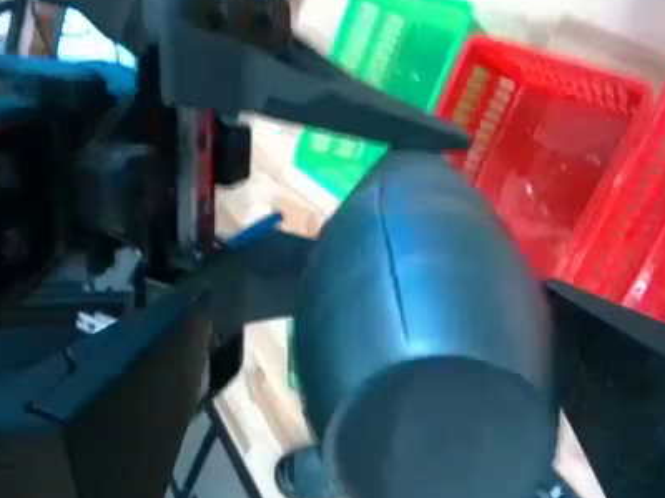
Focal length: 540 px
Work out how far left or right the red basket at (546, 110) is from the claw. Roughly is fine.
=> 122 mm to the right
Tell me the distance between the camera and the red basket at (546, 110). Roughly is fine.
=> 334 mm
Along the gripper's pointing direction, how far is the fingertip plane from the green basket at (406, 29)? Roughly is fine.
=> 339 mm
What's the horizontal offset of the green basket at (406, 29) from the tool tip in this view? Roughly is fine.
=> 46 mm to the right
The green basket at (406, 29) relative to the end effector axis, up/down, as seen from the wrist camera? Roughly is fine.
=> 46 mm up
